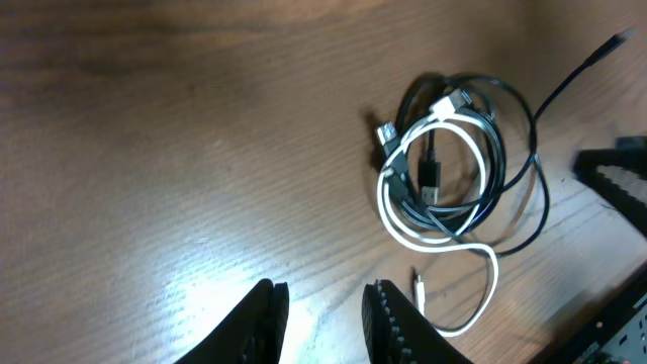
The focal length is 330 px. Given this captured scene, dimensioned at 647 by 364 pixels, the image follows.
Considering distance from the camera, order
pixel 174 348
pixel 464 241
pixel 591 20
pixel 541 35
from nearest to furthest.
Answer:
pixel 174 348 < pixel 464 241 < pixel 541 35 < pixel 591 20

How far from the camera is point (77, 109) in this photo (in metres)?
0.172

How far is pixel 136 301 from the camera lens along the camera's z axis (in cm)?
19.1

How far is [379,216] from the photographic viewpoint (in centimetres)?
25.2

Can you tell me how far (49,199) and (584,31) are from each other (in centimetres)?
46.9

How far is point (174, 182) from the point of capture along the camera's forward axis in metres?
0.193

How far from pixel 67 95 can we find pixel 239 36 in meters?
0.098

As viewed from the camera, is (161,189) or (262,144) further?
(262,144)

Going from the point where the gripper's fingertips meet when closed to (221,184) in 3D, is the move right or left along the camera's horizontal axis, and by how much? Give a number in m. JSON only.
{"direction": "left", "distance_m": 0.064}

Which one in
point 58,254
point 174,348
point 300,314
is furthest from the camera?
point 300,314

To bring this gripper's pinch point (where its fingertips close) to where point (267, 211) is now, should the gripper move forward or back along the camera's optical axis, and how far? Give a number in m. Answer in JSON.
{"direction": "forward", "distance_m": 0.122}

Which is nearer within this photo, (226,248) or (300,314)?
(226,248)

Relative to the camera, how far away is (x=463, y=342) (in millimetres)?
299

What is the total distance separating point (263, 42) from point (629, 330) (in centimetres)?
47.7

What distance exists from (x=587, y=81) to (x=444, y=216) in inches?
9.31

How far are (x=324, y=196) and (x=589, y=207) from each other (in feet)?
1.050

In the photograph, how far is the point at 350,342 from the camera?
9.85 inches

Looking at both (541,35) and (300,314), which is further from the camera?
(541,35)

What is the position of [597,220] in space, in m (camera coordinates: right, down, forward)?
(0.308, 0.043, 0.367)

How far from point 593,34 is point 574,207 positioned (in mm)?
181

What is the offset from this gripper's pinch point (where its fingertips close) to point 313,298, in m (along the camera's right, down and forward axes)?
(-0.008, 0.050, 0.140)

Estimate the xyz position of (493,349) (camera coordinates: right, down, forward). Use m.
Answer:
(0.163, 0.162, 0.316)

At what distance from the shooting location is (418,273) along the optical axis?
10.66 inches

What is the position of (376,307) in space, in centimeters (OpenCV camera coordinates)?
(1.3, 3.2, 8.3)

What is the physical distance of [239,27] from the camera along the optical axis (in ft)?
0.658

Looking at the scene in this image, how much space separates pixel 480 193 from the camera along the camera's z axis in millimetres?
287

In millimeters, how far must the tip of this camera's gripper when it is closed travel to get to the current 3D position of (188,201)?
133
